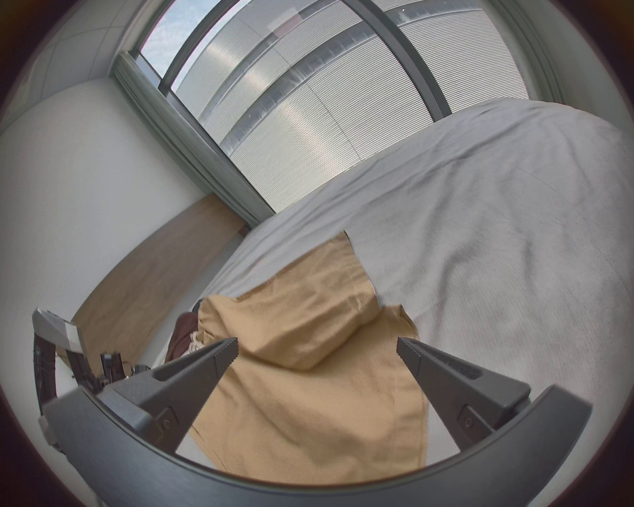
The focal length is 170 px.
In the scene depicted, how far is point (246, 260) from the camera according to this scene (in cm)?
74.8

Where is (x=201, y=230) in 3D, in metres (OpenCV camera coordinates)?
(-0.808, -0.160, 1.055)

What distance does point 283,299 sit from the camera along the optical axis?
11.94 inches

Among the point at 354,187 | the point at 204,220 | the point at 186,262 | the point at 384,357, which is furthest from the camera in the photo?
the point at 204,220

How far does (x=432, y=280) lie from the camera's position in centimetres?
16.3

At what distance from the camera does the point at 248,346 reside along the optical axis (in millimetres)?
208

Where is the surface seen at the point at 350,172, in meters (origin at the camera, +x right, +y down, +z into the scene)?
(0.176, -0.423, 0.831)

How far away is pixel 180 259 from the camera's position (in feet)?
2.87

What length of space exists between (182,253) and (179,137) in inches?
35.02

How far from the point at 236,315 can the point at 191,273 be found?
0.86m

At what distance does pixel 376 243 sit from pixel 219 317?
35.1 cm

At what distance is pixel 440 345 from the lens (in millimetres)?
114

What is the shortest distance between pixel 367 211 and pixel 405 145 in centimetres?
52.9

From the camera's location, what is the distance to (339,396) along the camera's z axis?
0.427 feet

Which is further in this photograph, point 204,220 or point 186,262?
point 204,220

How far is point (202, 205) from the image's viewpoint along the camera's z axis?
1.12 meters

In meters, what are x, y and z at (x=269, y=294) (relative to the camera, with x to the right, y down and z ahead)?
(-0.104, 0.090, 0.366)

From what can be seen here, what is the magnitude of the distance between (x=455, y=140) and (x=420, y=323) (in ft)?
1.82

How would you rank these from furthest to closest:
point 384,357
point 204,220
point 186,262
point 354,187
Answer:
point 204,220 → point 186,262 → point 354,187 → point 384,357

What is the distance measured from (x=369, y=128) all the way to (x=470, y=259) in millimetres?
1089

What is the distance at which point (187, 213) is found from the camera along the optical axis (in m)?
1.01

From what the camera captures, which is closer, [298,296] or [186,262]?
[298,296]

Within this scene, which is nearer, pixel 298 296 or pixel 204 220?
pixel 298 296
